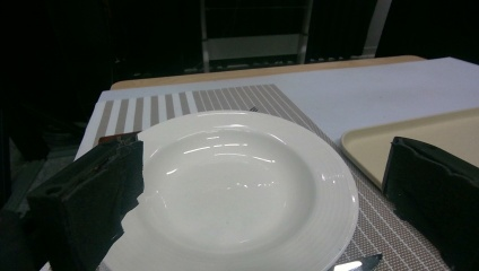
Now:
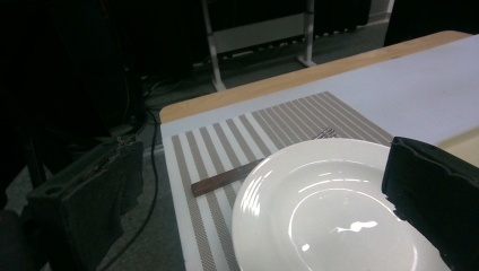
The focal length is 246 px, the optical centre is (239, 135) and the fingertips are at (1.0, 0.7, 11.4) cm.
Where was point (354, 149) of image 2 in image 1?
[261, 121]
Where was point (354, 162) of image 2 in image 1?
[258, 132]
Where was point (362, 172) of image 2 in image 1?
[263, 143]
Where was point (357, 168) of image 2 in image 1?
[261, 140]
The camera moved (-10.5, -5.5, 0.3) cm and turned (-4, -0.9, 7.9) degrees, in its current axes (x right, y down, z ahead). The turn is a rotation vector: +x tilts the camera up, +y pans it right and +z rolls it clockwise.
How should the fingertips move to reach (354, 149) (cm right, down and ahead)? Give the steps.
Match in image 1: (261, 121)
Lens distortion: small
Without the rotation = (261, 121) rotated by (4, 0.9, -7.9) degrees = (262, 101)
Parallax in x = 262 - 354 = -92 px
Pixels from centre = 262 - 239 = 23 px
Depth = (focal length · move right - pixels from centre · move ahead) / parallax = (246 · (-10.5) - 23 · 0.3) / (-92) = (-2583 - 6.9) / (-92) = -2589.9 / (-92) = 28.2 cm
Right of the camera = (x - centre x) · depth / focal length = (354 - 239) · 28.2 / 246 = 13.2 cm
Down from the camera = (y - centre y) · depth / focal length = (149 - 135) · 28.2 / 246 = 1.6 cm
From the fingertips = (right, down, depth) - fingertips = (13.2, 1.6, 28.2) - (1.0, 0.7, 11.4) = (12.2, 0.9, 16.8) cm
Would closing now pinch that exact spot? no
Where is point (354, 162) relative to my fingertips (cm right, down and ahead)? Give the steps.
Match in image 1: (258, 132)
Lens distortion: small
Without the rotation = (258, 132) rotated by (4, 0.9, -7.9) degrees = (260, 112)
Parallax in x = 260 - 354 = -94 px
Pixels from centre = 260 - 239 = 21 px
Depth = (focal length · move right - pixels from centre · move ahead) / parallax = (246 · (-10.5) - 21 · 0.3) / (-94) = (-2583 - 6.3) / (-94) = -2589.3 / (-94) = 27.5 cm
Right of the camera = (x - centre x) · depth / focal length = (354 - 239) · 27.5 / 246 = 12.9 cm
Down from the camera = (y - centre y) · depth / focal length = (162 - 135) · 27.5 / 246 = 3.0 cm
From the fingertips = (right, down, depth) - fingertips = (12.9, 3.0, 27.5) - (1.0, 0.7, 11.4) = (11.9, 2.3, 16.1) cm
Would closing now pinch that exact spot? no
